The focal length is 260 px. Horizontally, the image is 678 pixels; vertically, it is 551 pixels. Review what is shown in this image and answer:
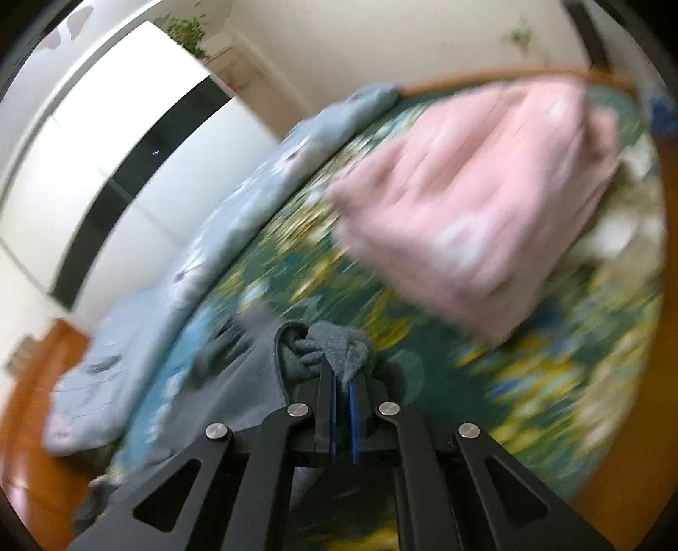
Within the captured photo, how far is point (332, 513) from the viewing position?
0.442 feet

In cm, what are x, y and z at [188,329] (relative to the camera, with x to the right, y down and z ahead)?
(-38.9, 9.9, 59.6)

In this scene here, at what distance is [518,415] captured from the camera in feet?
0.37

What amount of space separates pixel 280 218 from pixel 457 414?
1.718 ft

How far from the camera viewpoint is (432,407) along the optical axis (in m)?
0.15

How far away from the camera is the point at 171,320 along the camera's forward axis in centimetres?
59.4

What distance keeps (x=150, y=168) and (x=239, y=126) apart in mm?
698

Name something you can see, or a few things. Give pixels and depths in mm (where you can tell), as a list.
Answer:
- cloth (237,382)
- folded pink garment (487,199): 104 mm
- grey garment (335,343)

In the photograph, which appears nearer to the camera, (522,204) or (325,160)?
(522,204)

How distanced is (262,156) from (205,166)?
0.42 metres

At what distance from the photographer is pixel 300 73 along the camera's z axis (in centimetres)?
219.7

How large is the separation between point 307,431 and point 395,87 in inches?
33.73

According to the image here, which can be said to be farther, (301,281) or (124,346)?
(124,346)

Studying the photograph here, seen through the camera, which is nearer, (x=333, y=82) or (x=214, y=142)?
(x=214, y=142)

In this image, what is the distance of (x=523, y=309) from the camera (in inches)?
4.88

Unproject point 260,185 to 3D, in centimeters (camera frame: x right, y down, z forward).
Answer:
(-19.7, -27.0, 60.8)

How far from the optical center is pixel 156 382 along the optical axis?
592mm

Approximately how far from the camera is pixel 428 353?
0.17 meters
